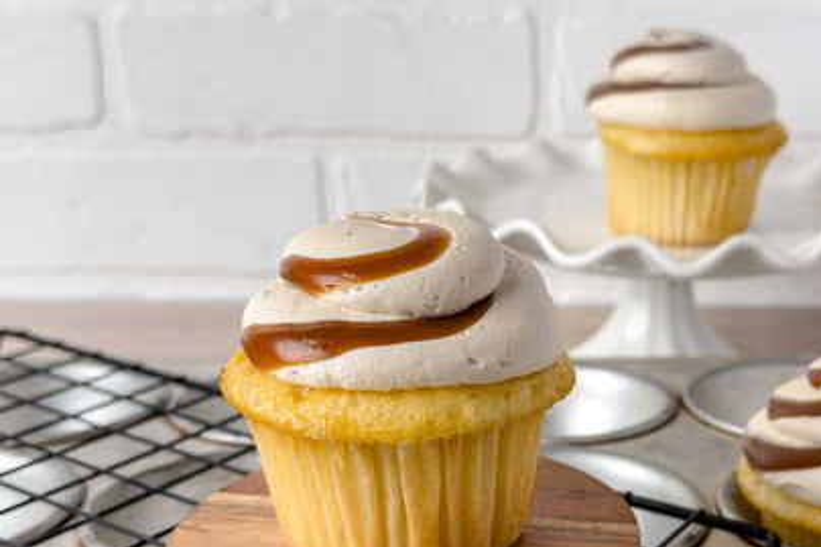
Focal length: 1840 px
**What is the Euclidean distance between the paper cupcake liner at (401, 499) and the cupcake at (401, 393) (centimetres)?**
3

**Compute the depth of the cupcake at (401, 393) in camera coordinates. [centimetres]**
39

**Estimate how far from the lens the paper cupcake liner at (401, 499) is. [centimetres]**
41

